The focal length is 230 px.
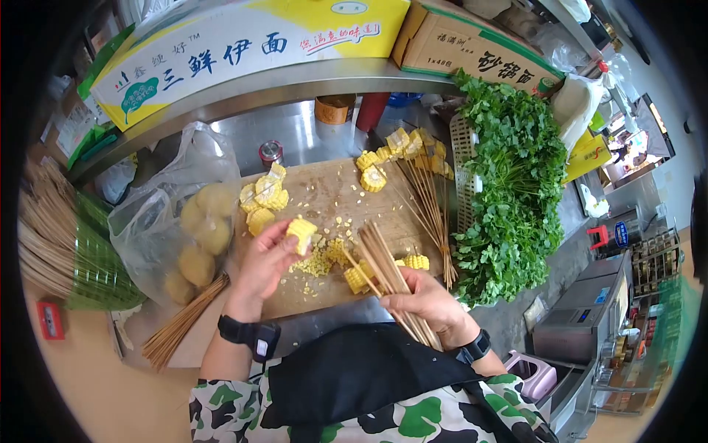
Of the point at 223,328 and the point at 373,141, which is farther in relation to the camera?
the point at 373,141

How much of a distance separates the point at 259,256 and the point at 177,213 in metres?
0.344

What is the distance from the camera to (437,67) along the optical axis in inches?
12.60

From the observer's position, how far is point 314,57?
283 millimetres

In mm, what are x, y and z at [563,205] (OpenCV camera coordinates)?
(1194, -130, 958)

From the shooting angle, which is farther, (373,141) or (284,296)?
(373,141)

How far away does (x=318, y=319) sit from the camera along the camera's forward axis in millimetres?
475

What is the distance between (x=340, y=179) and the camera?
0.536 m

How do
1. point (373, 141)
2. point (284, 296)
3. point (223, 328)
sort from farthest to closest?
point (373, 141), point (284, 296), point (223, 328)

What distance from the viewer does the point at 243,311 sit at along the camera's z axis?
0.269 meters

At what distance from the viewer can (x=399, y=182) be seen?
56.4cm

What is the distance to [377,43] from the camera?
0.291 m

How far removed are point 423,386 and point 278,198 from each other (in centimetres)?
41.4

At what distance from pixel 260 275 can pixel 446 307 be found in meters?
0.254

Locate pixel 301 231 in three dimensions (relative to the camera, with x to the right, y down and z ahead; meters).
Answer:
(-0.088, 0.006, 0.314)

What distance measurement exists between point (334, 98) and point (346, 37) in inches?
13.39

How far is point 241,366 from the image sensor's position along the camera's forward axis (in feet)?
0.848

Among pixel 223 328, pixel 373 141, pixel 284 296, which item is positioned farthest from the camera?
pixel 373 141

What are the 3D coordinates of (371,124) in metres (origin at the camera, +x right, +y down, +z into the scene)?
(0.023, -0.294, 0.603)

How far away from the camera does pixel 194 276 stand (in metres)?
0.376

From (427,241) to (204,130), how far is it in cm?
52.3

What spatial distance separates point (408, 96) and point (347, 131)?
275mm
